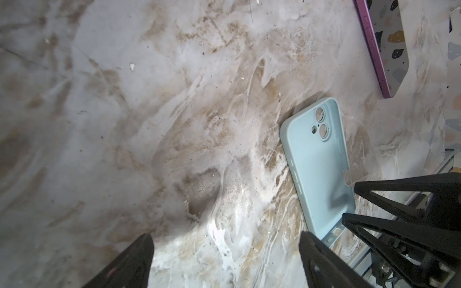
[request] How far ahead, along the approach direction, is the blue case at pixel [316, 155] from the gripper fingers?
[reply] Around 9.1 centimeters forward.
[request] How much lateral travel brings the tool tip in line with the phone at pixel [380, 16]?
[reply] I'd say 18.2 centimeters to the right.
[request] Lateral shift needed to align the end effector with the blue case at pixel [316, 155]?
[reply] Roughly 9.7 centimeters to the right.
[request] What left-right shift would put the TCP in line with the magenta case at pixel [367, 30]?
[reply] That's 16.8 centimeters to the right.
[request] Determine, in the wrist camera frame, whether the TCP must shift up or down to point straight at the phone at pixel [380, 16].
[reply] Should be up.
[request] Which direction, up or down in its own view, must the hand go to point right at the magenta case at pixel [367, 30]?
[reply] Up, in its own frame.
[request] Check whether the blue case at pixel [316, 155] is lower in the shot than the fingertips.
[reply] No.
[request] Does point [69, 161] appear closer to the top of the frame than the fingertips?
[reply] Yes.
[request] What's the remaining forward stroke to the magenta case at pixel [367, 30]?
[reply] 16.6 centimeters forward.
